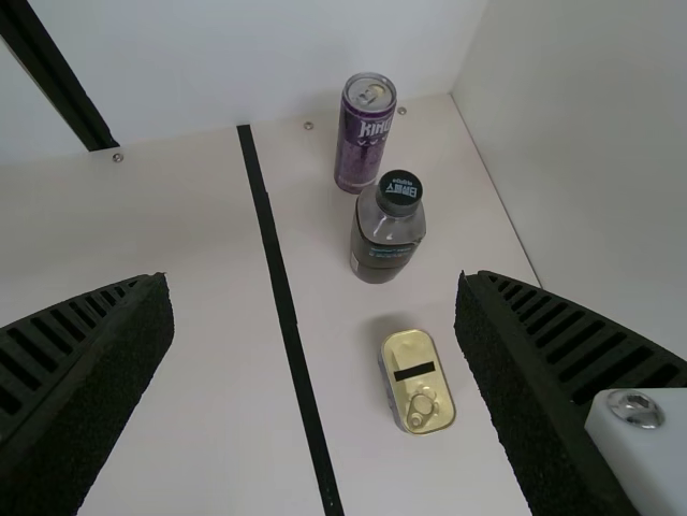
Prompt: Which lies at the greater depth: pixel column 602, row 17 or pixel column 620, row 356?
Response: pixel column 602, row 17

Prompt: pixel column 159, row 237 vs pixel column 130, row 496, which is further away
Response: pixel column 159, row 237

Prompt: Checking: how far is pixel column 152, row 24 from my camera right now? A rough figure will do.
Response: 17 inches

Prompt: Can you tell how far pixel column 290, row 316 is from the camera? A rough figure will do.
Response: 19 inches

